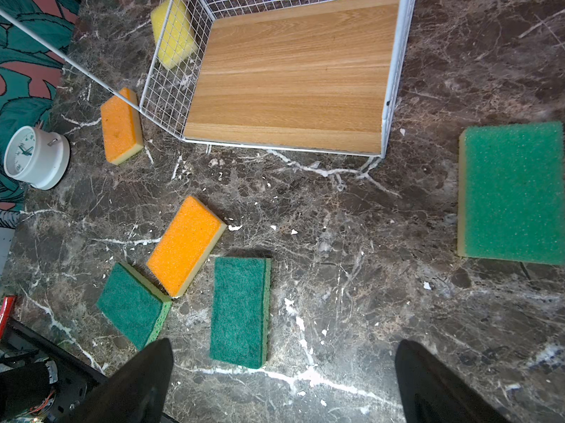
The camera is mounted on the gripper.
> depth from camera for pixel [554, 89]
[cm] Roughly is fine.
~23cm.
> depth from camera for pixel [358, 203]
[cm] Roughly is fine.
~28cm.
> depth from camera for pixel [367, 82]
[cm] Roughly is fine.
~29cm.
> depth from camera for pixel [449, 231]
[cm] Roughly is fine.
~24cm.
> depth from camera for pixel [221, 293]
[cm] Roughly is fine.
~29cm.
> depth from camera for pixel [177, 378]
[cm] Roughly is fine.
~32cm.
